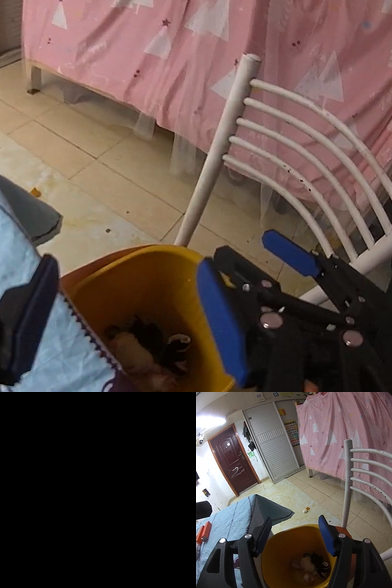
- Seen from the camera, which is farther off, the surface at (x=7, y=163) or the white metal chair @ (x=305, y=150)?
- When the surface at (x=7, y=163) and the white metal chair @ (x=305, y=150) are compared by camera distance, the farther is the surface at (x=7, y=163).
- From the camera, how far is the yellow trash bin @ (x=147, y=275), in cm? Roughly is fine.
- Along the camera's viewing axis, the yellow trash bin @ (x=147, y=275) is 42 cm out.
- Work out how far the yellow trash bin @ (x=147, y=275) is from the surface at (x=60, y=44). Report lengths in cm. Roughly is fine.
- The 3D distance between the yellow trash bin @ (x=147, y=275) and the surface at (x=60, y=44) comes to 138 cm.
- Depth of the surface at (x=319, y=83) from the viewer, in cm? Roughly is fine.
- The depth of the surface at (x=319, y=83) is 105 cm.
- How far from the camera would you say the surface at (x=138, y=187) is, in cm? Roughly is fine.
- The depth of the surface at (x=138, y=187) is 131 cm.
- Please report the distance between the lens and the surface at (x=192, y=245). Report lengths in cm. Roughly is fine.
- The distance from the camera to the surface at (x=192, y=245) is 118 cm.
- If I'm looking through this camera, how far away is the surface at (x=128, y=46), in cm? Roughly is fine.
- Along the camera's viewing axis, the surface at (x=128, y=46) is 117 cm out.
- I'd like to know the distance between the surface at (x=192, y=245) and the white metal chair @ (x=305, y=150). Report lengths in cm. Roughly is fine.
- distance from the surface at (x=192, y=245) to the white metal chair @ (x=305, y=150) is roughly 82 cm
